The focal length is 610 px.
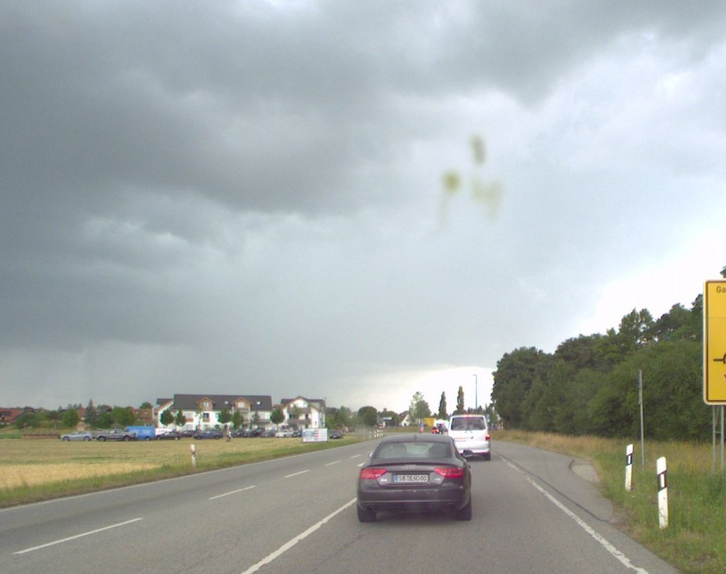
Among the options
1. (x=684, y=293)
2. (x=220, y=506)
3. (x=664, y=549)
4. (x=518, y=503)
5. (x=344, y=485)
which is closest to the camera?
(x=664, y=549)

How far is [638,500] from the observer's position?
31.9ft

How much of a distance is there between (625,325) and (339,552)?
5731cm

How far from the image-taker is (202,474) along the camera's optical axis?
22029 millimetres

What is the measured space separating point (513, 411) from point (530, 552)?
72.8 meters

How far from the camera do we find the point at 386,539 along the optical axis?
25.4ft

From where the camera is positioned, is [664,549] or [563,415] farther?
[563,415]

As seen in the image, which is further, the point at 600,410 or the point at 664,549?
the point at 600,410

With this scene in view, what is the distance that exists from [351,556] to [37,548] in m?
4.54

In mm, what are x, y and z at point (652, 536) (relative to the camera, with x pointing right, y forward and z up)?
(3693, 6941, -3068)

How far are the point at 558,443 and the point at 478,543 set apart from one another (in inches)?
1279

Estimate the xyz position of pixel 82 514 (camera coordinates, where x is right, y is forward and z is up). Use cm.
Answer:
(-522, 1199, -428)

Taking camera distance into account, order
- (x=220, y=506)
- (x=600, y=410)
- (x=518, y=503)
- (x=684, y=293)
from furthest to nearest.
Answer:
(x=600, y=410) → (x=684, y=293) → (x=220, y=506) → (x=518, y=503)

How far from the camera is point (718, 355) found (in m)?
13.2

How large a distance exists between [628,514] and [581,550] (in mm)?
3231

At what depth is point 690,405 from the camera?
29.6 meters

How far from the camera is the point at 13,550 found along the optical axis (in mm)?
8508

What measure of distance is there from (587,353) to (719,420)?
168 ft

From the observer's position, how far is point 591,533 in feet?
24.6

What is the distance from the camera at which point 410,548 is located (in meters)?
7.07

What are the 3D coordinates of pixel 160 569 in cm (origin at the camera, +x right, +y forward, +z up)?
(-218, 665, -303)

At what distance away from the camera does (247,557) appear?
7039 mm

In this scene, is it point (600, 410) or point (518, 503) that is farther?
point (600, 410)
